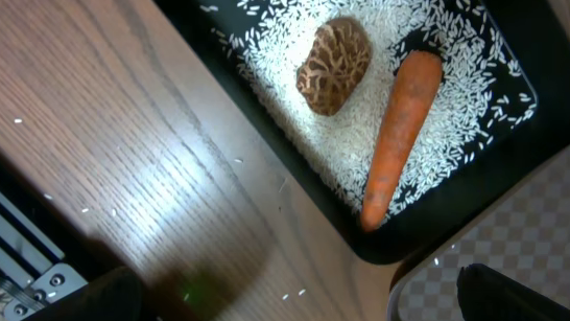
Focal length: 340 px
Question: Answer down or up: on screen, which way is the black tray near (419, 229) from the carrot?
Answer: down

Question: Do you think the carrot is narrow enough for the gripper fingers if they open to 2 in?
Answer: yes

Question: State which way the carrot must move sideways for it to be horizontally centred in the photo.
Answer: left

